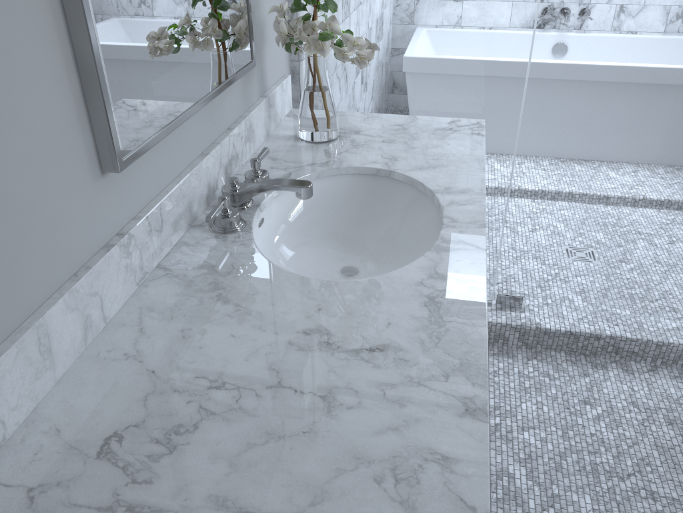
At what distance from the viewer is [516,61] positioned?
4664 millimetres

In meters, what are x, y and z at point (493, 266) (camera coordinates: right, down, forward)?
(1.03, 0.07, 4.00)

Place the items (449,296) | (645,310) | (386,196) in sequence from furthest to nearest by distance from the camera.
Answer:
(645,310)
(386,196)
(449,296)

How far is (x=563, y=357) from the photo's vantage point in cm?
220

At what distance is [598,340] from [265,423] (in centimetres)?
172

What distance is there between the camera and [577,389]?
6.76 feet

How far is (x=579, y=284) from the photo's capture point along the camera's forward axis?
12.4 feet

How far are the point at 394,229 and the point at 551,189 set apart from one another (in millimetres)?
3242

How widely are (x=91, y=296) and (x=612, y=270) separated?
3.59 m

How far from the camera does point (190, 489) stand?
71cm

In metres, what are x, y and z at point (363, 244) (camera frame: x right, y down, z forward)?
(0.06, -0.03, 1.47)

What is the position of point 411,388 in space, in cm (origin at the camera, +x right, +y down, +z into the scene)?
(10, 19, 85)

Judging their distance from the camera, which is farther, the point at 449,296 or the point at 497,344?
the point at 497,344

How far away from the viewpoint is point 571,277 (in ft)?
12.5

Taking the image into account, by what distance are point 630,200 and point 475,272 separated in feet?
11.9

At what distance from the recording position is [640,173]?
444 cm

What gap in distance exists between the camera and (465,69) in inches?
191

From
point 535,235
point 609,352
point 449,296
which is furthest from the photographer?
point 535,235

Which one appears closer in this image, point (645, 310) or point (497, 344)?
point (497, 344)

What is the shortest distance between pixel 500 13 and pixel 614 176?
76.7 inches

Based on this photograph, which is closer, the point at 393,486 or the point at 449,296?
the point at 393,486

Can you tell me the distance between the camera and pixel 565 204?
4.30 metres

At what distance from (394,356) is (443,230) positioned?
413 mm
